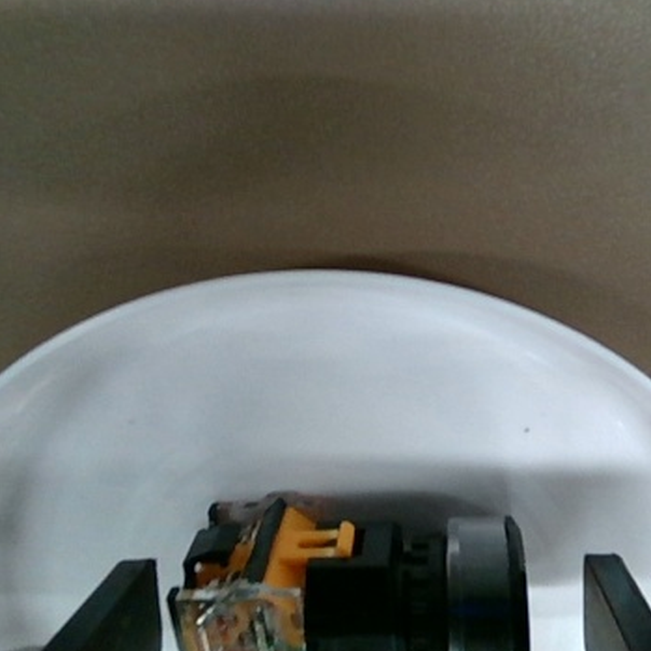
How far off is the small white plate located at column 323, row 342 from the fingertips in each gripper direction?
A) 0.8 centimetres left, 5.5 centimetres up and 1.8 centimetres back
B) 0.8 centimetres left, 5.5 centimetres down and 1.8 centimetres back
Answer:
A) 0.8 centimetres left, 5.5 centimetres up and 1.8 centimetres back
How far do the fingertips need to slide left or right to match up with the orange switch located at column 349, row 614?
Answer:
0.2 centimetres left
distance camera the orange switch located at column 349, row 614
A) 13.3 centimetres
B) 8.9 centimetres
Answer:
A) 13.3 centimetres
